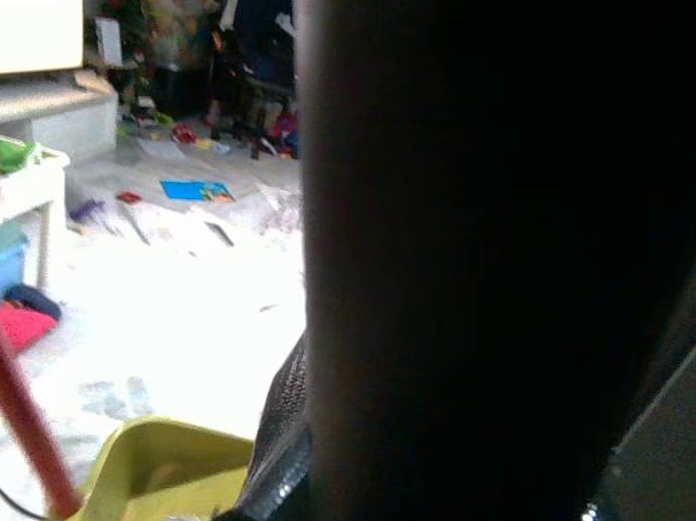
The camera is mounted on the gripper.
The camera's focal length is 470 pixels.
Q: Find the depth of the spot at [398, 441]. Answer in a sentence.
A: It's about 2.7 inches away.
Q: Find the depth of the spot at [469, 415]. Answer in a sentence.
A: It's about 2.6 inches away.
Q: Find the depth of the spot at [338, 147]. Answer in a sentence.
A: It's about 2.3 inches away.
